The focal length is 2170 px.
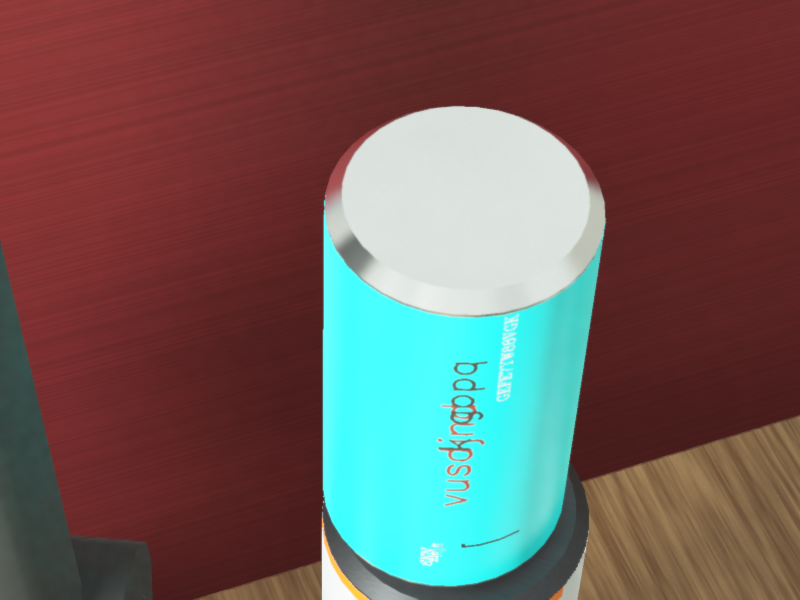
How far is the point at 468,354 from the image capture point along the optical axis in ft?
1.64

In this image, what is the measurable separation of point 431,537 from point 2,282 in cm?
12.9

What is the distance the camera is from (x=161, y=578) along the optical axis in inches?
42.95

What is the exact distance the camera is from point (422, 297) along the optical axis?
0.49m

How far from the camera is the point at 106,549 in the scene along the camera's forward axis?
0.68m

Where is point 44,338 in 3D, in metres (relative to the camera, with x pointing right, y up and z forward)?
(-0.150, -0.016, 0.921)

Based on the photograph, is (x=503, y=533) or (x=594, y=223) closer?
(x=594, y=223)

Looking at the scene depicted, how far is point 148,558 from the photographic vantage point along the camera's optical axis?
712 millimetres

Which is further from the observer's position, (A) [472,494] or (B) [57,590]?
(B) [57,590]

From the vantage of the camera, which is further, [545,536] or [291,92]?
[291,92]

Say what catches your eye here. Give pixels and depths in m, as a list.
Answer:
- can (455, 339): 0.496 m

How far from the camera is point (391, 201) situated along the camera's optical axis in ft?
1.66

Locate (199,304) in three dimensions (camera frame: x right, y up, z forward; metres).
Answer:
(-0.087, -0.002, 0.941)

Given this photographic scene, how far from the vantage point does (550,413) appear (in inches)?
20.99

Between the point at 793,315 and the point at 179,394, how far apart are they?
33.6cm

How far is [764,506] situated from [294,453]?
0.25 m

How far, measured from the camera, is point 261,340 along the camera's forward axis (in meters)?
0.98

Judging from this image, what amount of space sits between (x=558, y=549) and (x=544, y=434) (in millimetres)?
63
